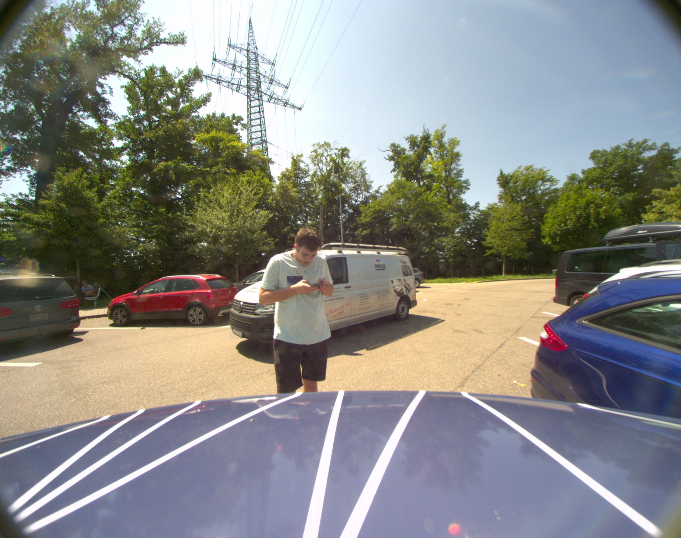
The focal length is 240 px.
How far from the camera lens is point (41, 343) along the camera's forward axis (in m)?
6.06

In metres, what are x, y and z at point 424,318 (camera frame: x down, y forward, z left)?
(1.50, 7.71, -2.65)

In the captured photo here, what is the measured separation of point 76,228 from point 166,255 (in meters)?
8.71

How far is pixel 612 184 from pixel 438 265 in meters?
44.9

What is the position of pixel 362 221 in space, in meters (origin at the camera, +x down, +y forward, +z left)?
(-5.51, 26.48, -2.27)

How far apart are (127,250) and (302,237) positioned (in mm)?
14342

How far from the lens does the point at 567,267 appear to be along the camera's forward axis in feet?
22.5

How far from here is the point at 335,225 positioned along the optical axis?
105ft

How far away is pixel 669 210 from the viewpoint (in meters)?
13.9

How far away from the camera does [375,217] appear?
27.8 metres

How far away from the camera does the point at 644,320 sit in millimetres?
1378

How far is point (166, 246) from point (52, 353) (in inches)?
676

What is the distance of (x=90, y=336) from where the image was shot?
662 cm

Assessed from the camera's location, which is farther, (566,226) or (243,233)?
(566,226)

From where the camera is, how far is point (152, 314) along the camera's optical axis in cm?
695

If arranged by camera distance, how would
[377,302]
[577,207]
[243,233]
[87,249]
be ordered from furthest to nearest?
1. [577,207]
2. [243,233]
3. [87,249]
4. [377,302]

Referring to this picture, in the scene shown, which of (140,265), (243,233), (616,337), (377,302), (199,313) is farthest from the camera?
(140,265)

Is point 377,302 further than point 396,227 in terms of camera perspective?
No

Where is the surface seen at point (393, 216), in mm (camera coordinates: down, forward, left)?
(-6720, 28977, -6302)

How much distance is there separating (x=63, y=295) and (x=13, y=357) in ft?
4.73

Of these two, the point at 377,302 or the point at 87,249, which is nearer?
the point at 377,302

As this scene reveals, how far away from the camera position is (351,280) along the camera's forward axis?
5397 millimetres

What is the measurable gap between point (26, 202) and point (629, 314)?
3055 cm
